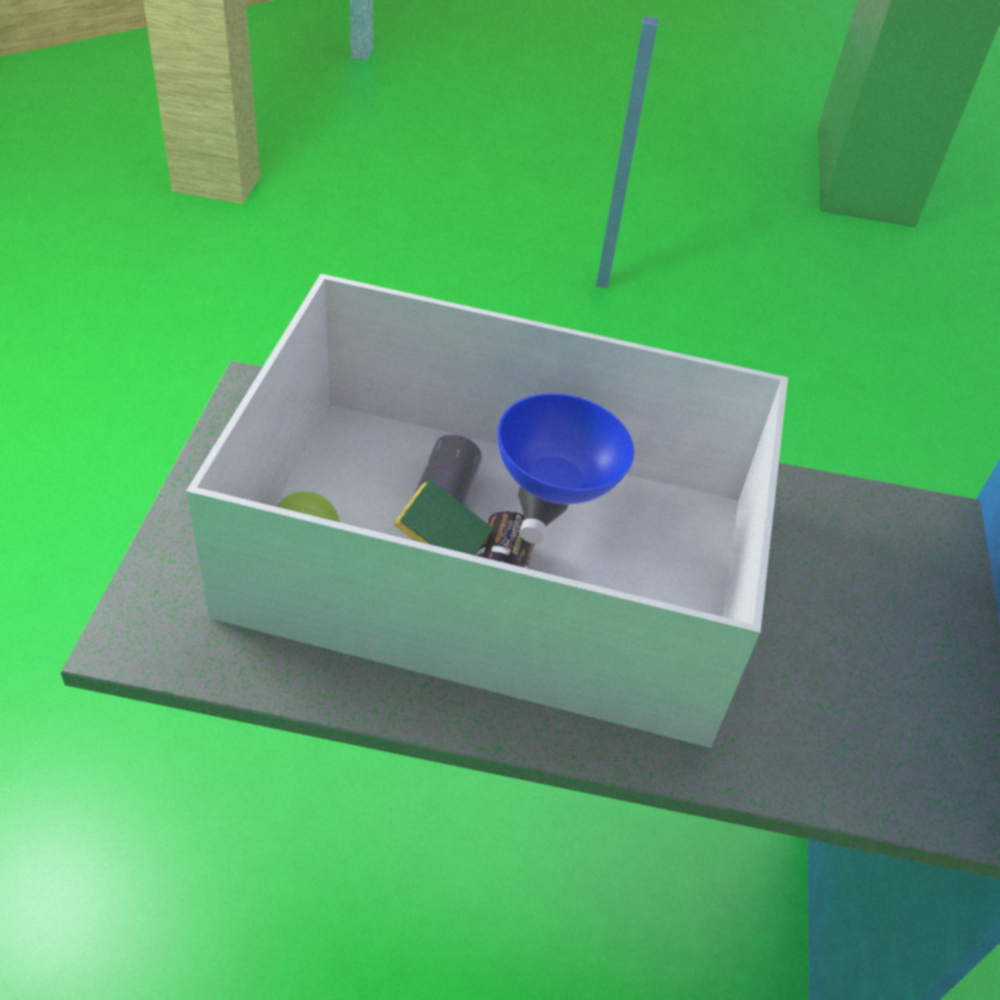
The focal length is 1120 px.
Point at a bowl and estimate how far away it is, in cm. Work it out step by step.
Position in the image: (564, 447)
Edge pixels: (499, 448), (633, 448)
Apparent span = 633 - 499 = 134 px
True span ≈ 16.0 cm
Distance from the camera = focal length · true span / apparent span = 1120 · 16.0 / 134 = 133.7 cm
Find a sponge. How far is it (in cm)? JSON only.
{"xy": [442, 521], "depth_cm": 132.9}
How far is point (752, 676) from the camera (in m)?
1.33
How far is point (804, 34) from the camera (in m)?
4.55
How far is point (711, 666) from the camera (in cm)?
115.3
